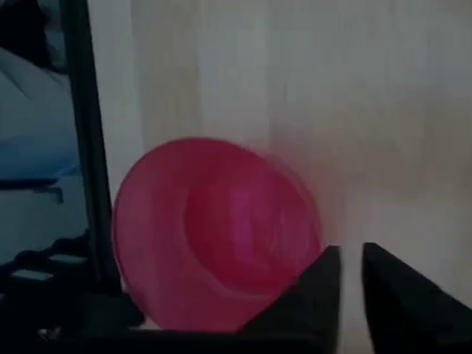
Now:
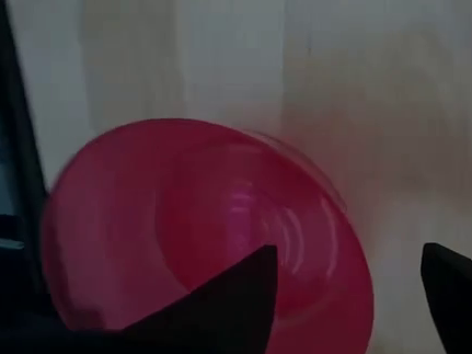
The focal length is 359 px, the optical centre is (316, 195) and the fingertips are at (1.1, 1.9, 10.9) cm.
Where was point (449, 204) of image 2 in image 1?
[387, 196]
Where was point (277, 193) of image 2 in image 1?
[270, 198]
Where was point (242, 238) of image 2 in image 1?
[245, 233]
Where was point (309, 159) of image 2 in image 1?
[290, 167]
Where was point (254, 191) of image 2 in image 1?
[254, 196]
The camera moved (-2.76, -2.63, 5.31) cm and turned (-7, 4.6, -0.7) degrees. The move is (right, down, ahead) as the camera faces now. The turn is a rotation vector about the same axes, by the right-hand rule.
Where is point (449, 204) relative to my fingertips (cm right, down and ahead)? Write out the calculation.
In image 1: (387, 196)
Lens distortion: small
With the camera's turn undone = (387, 196) rotated by (7, -4.6, 0.7) degrees = (358, 153)
Disparity in x = 358 - 449 = -91 px
Pixels from centre = 358 - 316 = 42 px
Depth = (focal length · move right - pixels from centre · move ahead) / disparity = (359 · (-2.76) - 42 · 5.31) / (-91) = (-990.84 - 223.02) / (-91) = -1213.86 / (-91) = 13.3 cm
Right of the camera = (x - centre x) · depth / focal length = (449 - 316) · 13.3 / 359 = 4.9 cm
Down from the camera = (y - centre y) · depth / focal length = (204 - 195) · 13.3 / 359 = 0.3 cm
From the fingertips = (right, down, depth) - fingertips = (4.9, 0.3, 13.3) - (1.1, 1.9, 10.9) = (3.8, -1.6, 2.4) cm
Between the fingers? no
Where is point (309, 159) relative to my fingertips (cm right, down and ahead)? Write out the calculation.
In image 1: (290, 167)
Lens distortion: small
With the camera's turn undone = (290, 167) rotated by (7, -4.6, 0.7) degrees = (261, 121)
Disparity in x = 261 - 309 = -48 px
Pixels from centre = 261 - 316 = -55 px
Depth = (focal length · move right - pixels from centre · move ahead) / disparity = (359 · (-2.76) - (-55) · 5.31) / (-48) = (-990.84 - (-292.05)) / (-48) = -698.79 / (-48) = 14.6 cm
Right of the camera = (x - centre x) · depth / focal length = (309 - 316) · 14.6 / 359 = -0.3 cm
Down from the camera = (y - centre y) · depth / focal length = (159 - 195) · 14.6 / 359 = -1.5 cm
From the fingertips = (right, down, depth) - fingertips = (-0.3, -1.5, 14.6) - (1.1, 1.9, 10.9) = (-1.4, -3.4, 3.7) cm
Between the fingers? no
